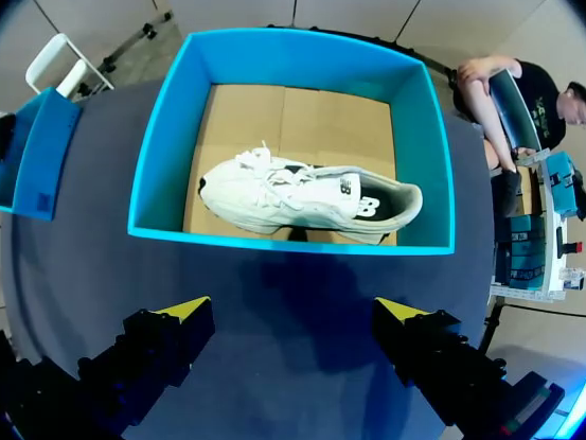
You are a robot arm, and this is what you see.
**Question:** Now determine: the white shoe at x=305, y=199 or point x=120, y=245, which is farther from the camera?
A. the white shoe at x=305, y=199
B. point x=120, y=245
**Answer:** B. point x=120, y=245

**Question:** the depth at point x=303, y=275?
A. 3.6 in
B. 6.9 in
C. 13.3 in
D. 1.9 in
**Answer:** C. 13.3 in

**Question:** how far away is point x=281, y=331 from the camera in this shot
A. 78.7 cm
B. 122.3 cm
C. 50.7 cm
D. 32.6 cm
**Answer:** D. 32.6 cm

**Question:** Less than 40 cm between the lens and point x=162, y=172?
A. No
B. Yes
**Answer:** B. Yes

